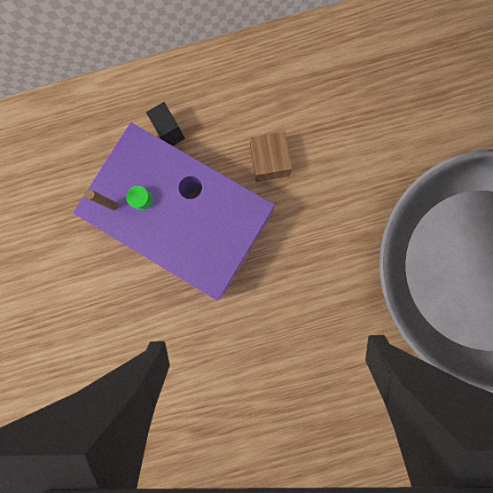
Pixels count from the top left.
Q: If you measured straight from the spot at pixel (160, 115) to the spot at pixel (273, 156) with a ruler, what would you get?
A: about 11.9 centimeters
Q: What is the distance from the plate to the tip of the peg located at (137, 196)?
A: about 1.3 centimeters
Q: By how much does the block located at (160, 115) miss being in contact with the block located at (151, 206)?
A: about 0.5 centimeters
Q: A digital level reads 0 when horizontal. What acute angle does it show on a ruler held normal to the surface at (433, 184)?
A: about 61 deg
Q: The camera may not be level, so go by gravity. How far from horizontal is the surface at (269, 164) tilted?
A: about 0 deg
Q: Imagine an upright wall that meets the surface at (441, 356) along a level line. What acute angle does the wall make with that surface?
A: about 60 deg
